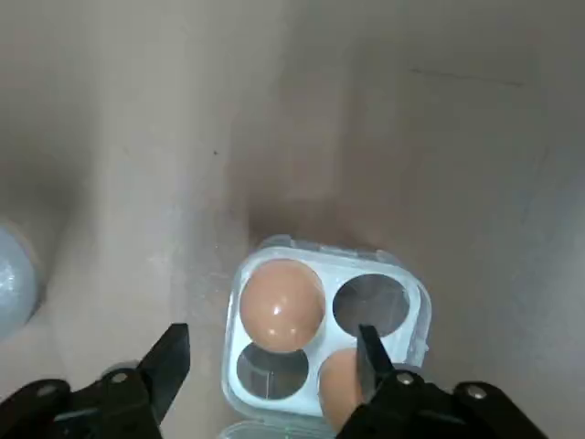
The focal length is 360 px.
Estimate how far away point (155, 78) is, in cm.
19.6
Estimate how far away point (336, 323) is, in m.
0.195
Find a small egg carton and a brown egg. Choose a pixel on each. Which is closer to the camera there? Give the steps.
Small egg carton: at (267, 384), depth ≈ 21.1 cm
Brown egg: at (283, 297), depth ≈ 16.6 cm
Comparison: 16.6 < 21.1
Answer: brown egg
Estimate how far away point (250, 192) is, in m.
0.207
